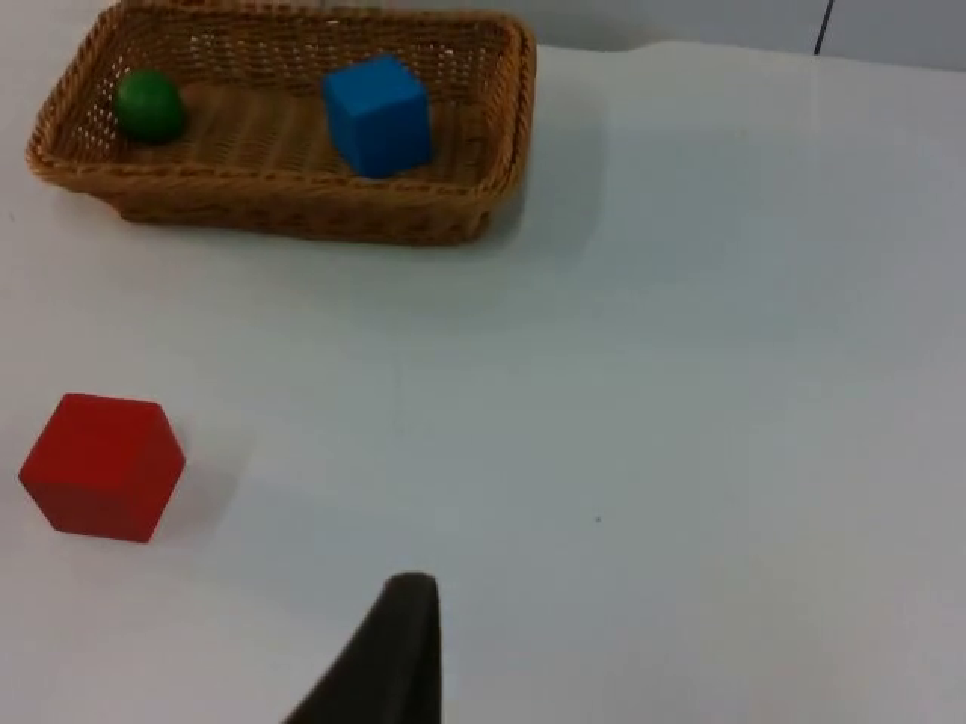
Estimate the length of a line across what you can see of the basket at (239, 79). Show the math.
Physical span ~ 29.7 cm
Edge pixels: (39, 113), (528, 131)
Span in the image = sqrt((528 - 39)**2 + (131 - 113)**2) = 489 px
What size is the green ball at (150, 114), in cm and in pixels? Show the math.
Physical span ~ 4.6 cm
Edge pixels: (150, 70), (150, 142)
Span in the image = 142 - 70 = 72 px
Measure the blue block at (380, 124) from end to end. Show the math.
Physical span ~ 6.8 cm
Edge pixels: (360, 64), (397, 171)
Span in the image = sqrt((397 - 360)**2 + (171 - 64)**2) = 113 px
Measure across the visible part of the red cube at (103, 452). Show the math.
Physical span ~ 6.5 cm
Edge pixels: (93, 534), (111, 398)
Span in the image = sqrt((111 - 93)**2 + (534 - 398)**2) = 137 px
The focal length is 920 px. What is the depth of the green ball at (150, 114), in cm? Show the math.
Distance = focal length * physical span / span in the image = 920 * 4.6 / 72 = 58.8 cm
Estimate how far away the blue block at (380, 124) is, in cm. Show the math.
Distance = focal length * physical span / span in the image = 920 * 6.8 / 113 = 55.4 cm
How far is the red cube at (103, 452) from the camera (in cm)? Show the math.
Distance = focal length * physical span / span in the image = 920 * 6.5 / 137 = 43.6 cm
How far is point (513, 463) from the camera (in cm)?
46.6
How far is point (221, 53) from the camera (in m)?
0.65
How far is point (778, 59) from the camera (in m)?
0.71
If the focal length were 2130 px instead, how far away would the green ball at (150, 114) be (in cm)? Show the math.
Distance = focal length * physical span / span in the image = 2130 * 4.6 / 72 = 136.1 cm
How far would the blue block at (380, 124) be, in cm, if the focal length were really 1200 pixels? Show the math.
Distance = focal length * physical span / span in the image = 1200 * 6.8 / 113 = 72.2 cm
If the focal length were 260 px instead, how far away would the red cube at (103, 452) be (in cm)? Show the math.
Distance = focal length * physical span / span in the image = 260 * 6.5 / 137 = 12.3 cm
